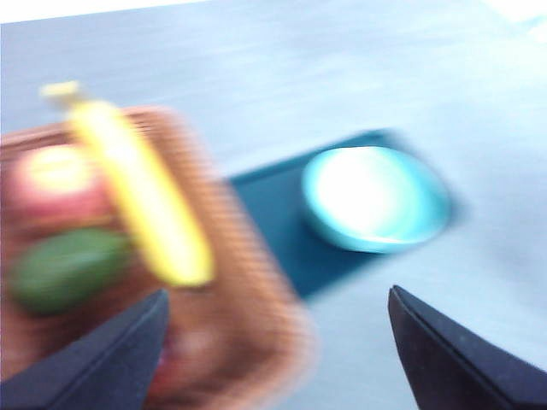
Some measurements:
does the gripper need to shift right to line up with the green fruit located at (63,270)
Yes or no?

No.

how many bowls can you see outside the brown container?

there's just one bowl.

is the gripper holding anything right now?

no, there's nothing between its fingers.

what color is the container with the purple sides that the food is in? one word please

brown

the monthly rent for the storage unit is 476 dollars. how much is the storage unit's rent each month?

the rent is 476 dollars a month.

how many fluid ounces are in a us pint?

16 fluid ounces

